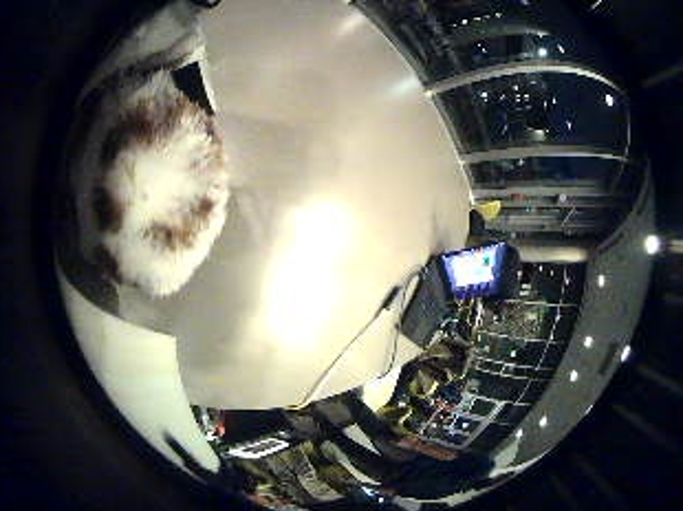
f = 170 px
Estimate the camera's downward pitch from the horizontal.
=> 50°
